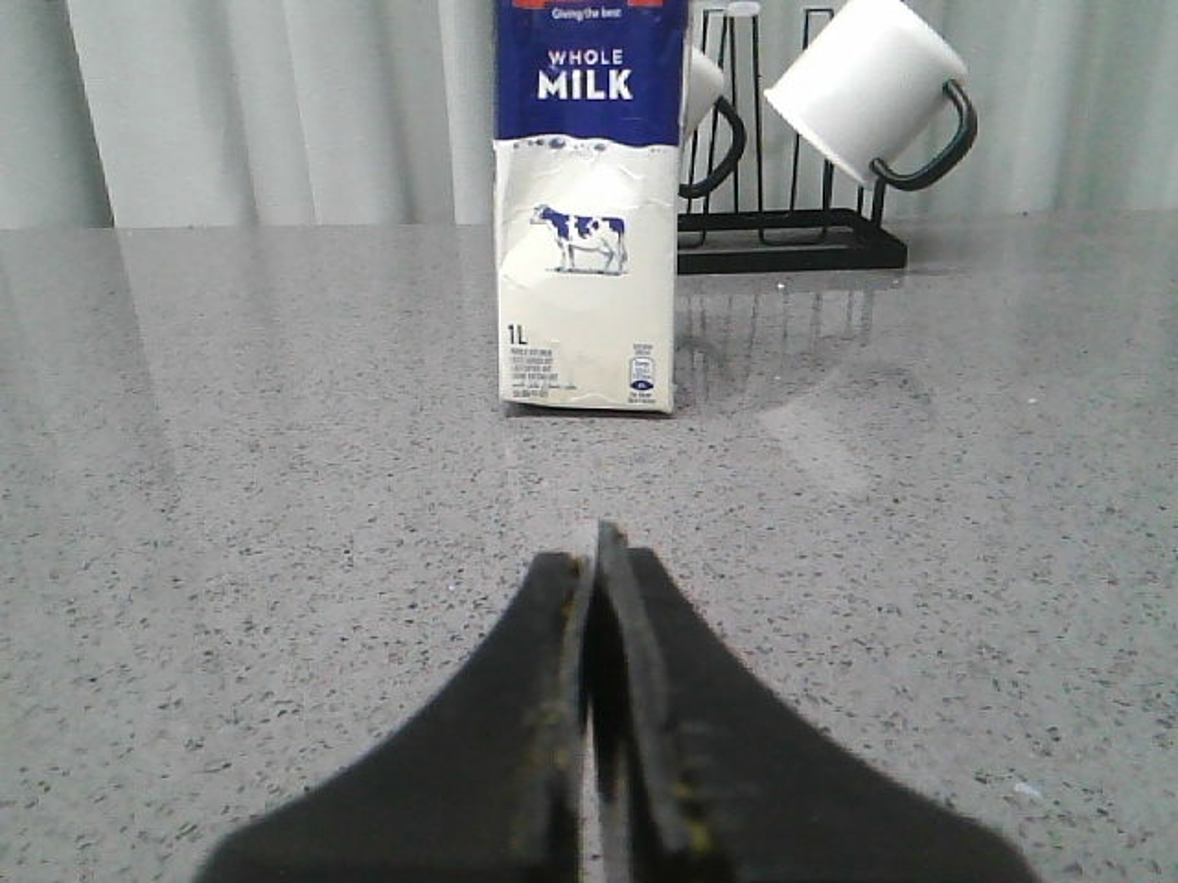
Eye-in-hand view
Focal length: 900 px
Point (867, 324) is 0.000 metres above the work surface.
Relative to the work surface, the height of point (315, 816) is 0.109 metres.
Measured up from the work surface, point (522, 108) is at 0.126 metres.
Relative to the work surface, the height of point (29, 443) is 0.000 metres.
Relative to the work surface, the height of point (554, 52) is 0.145 metres.
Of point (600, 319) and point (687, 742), point (687, 742) is higher.
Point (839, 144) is 0.082 metres above the work surface.
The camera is 0.157 metres above the work surface.
